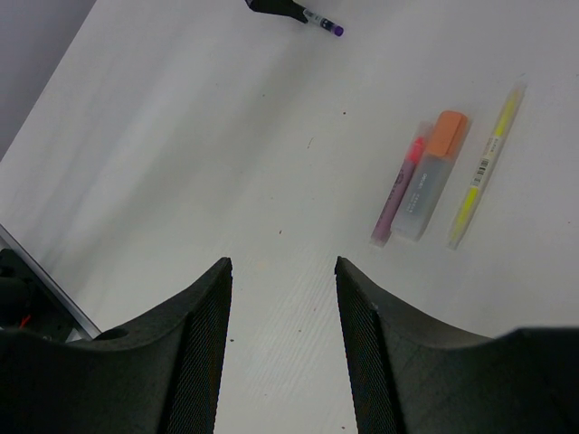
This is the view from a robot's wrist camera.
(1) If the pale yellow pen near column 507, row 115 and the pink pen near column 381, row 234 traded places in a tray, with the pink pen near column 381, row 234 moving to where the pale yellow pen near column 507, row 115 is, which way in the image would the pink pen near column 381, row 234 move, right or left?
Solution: Right.
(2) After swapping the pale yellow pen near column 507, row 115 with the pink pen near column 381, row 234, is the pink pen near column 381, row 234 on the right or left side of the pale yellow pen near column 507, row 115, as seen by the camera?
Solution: Right.
